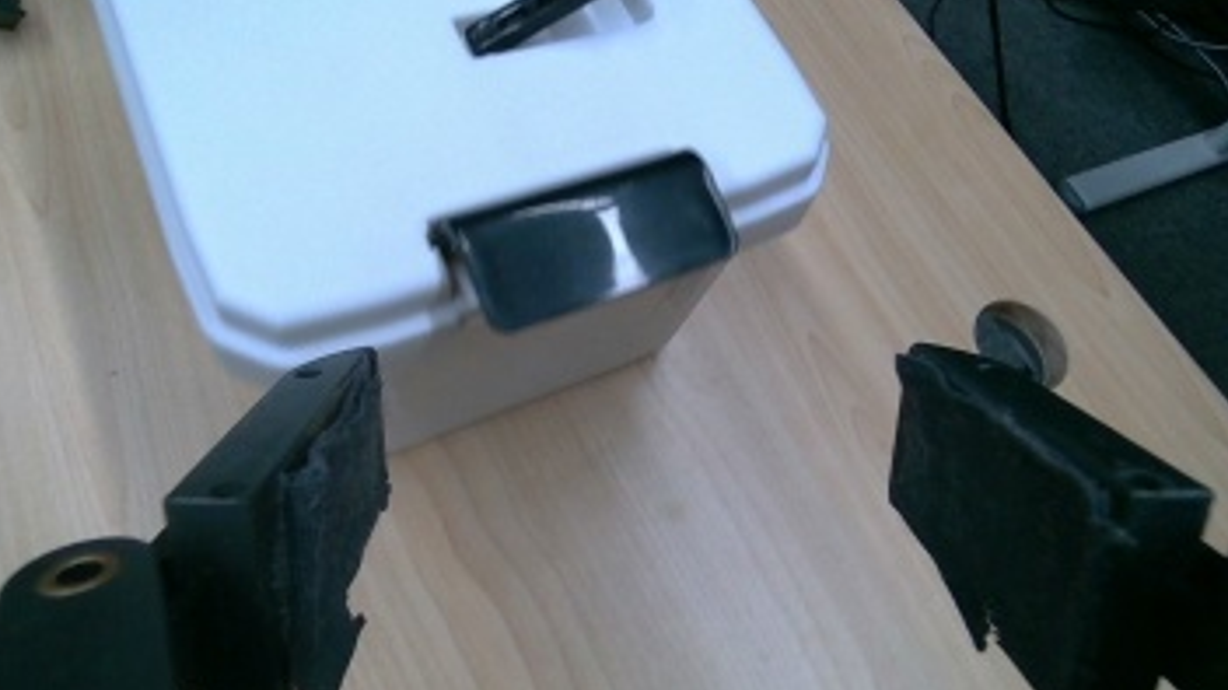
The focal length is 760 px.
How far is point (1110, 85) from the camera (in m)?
1.331
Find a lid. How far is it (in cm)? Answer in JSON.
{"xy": [337, 92], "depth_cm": 20.2}
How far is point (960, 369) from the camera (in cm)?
8.9
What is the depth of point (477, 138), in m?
0.204
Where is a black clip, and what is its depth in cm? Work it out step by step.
Pixel: (586, 239)
Endpoints: (468, 278), (720, 206)
Apparent span = √((720 − 468)² + (278 − 206)²) = 262 px
Real span ≈ 6.8 cm
Depth = focal length × real span / apparent span = 760 × 6.8 / 262 = 19.7 cm
